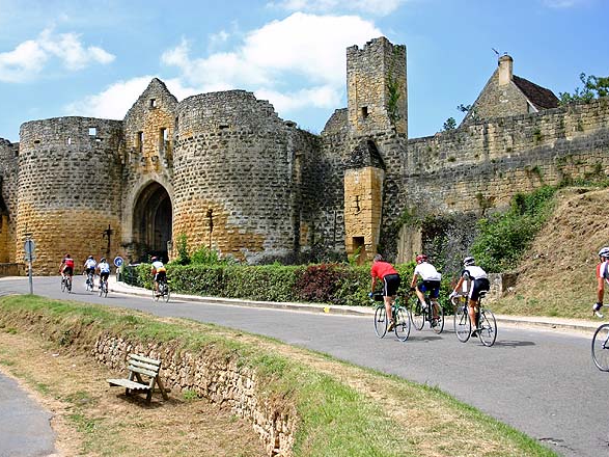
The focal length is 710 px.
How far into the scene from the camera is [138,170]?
35.7 metres

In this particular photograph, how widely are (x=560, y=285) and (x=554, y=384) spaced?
9039 millimetres

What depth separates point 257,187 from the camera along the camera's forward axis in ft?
92.7

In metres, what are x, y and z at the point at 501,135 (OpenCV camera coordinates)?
(6.60, -3.11, 23.98)

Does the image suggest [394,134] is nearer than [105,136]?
Yes

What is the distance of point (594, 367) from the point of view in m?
9.50

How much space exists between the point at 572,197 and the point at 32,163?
26.3 meters

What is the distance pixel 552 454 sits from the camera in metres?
5.66

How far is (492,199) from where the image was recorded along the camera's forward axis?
24007 mm

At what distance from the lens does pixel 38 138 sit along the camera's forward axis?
117ft

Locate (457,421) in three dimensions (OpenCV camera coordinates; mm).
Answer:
(1372, 1731, 6435)

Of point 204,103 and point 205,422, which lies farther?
point 204,103

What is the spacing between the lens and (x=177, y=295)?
25.0 m

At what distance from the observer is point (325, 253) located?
94.1 feet

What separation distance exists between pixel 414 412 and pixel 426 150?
20.3 m

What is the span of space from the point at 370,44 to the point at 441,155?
5.18 m

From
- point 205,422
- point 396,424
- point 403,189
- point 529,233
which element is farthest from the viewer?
point 403,189

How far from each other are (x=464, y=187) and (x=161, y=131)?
1636 centimetres

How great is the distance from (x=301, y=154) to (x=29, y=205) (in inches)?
591

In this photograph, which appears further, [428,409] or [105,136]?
[105,136]

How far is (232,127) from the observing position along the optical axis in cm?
2863

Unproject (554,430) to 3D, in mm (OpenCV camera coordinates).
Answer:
(2343, 1891, 6708)

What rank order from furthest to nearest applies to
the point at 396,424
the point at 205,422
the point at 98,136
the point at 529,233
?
1. the point at 98,136
2. the point at 529,233
3. the point at 205,422
4. the point at 396,424
